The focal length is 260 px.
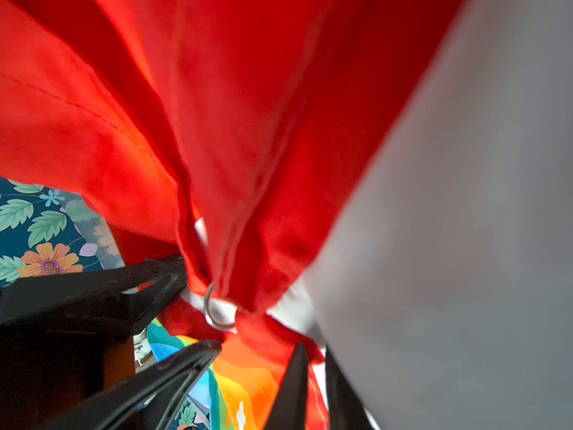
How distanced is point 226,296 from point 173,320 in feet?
0.247

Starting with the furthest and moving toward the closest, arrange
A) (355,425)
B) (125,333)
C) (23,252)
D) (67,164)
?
(23,252) → (125,333) → (67,164) → (355,425)

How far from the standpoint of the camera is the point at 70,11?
8.3 cm

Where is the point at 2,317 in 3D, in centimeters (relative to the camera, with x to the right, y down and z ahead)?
(-11.4, 3.9, 11.6)

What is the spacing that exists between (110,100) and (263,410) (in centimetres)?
10.7

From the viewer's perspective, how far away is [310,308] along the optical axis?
9.5 centimetres

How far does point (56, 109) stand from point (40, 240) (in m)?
0.644

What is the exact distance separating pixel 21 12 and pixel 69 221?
669 mm

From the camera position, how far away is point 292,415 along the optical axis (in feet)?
0.216

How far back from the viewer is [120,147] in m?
0.114

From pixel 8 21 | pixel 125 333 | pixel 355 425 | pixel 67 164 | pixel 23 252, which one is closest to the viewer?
pixel 355 425

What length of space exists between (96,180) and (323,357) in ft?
0.390

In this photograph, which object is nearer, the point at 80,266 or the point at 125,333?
the point at 125,333

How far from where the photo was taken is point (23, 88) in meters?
0.100

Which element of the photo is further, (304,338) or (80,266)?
(80,266)

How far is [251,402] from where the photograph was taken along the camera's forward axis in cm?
20.3

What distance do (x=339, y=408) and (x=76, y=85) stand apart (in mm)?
129

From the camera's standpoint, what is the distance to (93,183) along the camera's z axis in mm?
123

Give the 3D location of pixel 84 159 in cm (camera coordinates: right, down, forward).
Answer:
(-8.5, -2.2, 11.8)

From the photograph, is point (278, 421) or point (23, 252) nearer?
point (278, 421)

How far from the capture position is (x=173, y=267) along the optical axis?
0.136 m

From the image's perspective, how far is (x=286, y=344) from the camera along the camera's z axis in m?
0.103

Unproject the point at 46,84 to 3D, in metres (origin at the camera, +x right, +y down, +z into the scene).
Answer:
(-0.085, -0.043, 0.099)
